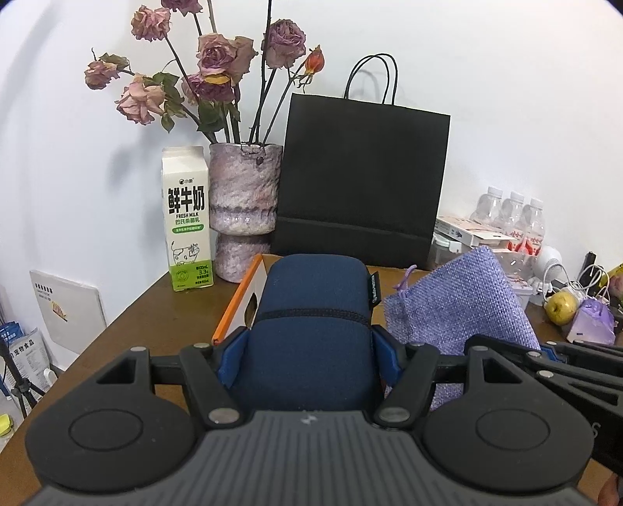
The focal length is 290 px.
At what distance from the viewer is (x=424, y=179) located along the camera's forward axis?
0.41 meters

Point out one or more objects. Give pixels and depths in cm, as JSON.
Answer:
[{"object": "padded navy case", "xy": [315, 311], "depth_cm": 13.7}]

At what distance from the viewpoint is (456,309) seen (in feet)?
0.53

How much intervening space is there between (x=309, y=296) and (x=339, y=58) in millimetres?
502

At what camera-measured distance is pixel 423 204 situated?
16.63 inches

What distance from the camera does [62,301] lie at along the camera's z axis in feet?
2.33

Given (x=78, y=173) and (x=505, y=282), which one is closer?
(x=505, y=282)

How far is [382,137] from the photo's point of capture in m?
0.40

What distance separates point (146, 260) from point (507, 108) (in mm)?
893

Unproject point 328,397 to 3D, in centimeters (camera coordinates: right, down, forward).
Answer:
(0.7, 5.4, 10.4)

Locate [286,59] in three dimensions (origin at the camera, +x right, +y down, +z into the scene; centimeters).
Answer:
(-3.1, -26.0, 31.3)

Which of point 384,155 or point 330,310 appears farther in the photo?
point 384,155

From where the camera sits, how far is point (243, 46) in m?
0.29

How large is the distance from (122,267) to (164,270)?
144 mm

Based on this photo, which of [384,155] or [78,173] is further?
[78,173]

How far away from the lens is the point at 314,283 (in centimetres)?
15.5

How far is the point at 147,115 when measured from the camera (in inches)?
12.14
